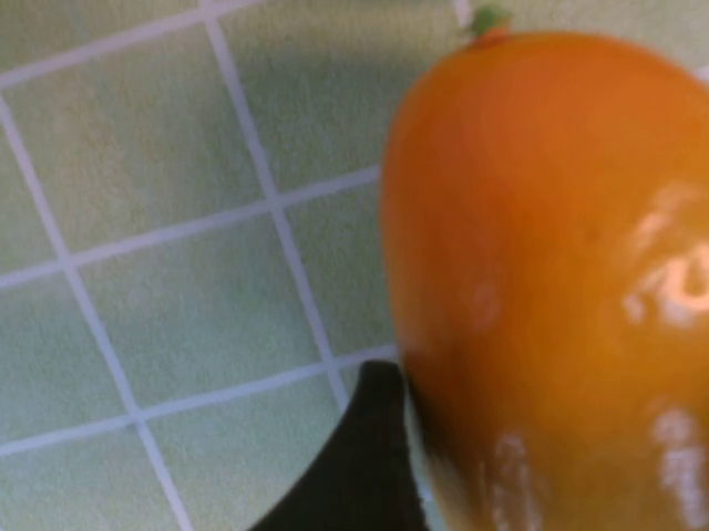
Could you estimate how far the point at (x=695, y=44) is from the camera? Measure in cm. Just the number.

12.9

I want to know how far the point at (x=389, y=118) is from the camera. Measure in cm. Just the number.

13.7

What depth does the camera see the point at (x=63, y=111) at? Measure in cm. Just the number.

13.9

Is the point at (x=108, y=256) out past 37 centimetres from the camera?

No

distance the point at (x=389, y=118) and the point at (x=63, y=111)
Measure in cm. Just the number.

6.7

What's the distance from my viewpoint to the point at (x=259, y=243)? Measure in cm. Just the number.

14.5

